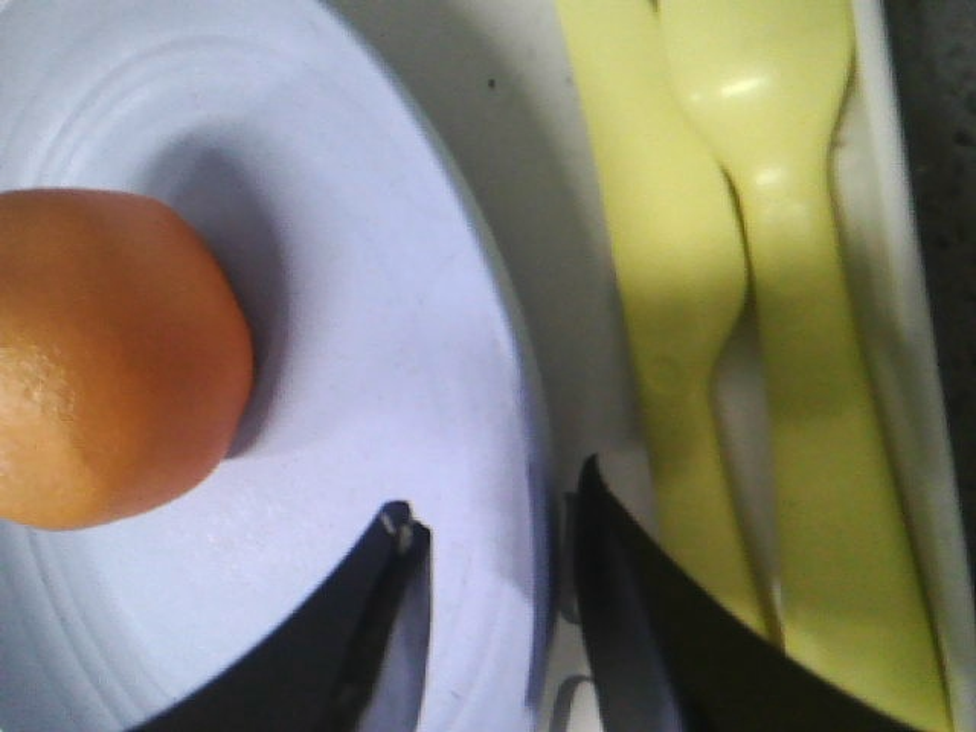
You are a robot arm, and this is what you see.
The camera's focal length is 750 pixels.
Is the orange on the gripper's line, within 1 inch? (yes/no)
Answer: No.
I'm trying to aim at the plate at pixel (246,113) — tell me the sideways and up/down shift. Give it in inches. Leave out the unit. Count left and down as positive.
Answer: [2.2, -2.4]
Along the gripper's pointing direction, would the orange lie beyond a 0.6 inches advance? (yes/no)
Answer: Yes.
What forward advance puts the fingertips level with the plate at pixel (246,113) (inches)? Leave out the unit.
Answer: 3.0
